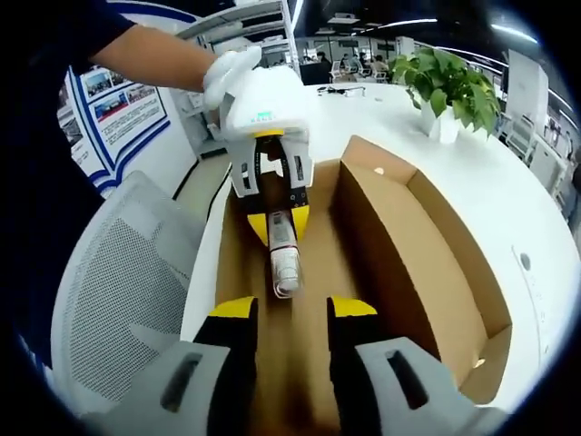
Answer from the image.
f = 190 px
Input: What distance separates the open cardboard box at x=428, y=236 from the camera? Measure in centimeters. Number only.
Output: 18.6
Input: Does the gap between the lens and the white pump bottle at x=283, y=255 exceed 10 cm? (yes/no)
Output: yes
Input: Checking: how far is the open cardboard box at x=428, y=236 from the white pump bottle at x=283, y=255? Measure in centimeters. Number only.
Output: 17.2
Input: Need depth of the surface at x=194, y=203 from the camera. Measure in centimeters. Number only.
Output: 169.1
